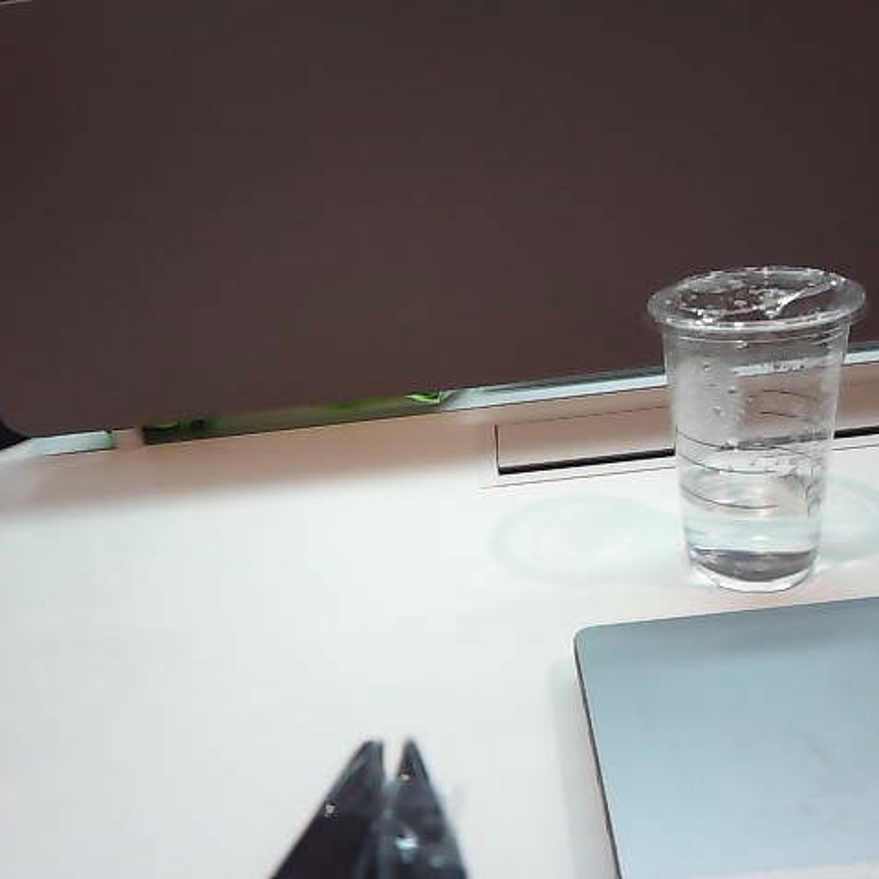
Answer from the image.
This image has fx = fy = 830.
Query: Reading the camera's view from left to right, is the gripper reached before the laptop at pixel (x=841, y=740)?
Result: yes
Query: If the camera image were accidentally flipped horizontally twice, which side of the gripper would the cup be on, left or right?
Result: right
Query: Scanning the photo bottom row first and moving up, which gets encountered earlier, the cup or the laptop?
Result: the laptop
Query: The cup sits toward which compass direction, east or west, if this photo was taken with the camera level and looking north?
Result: east
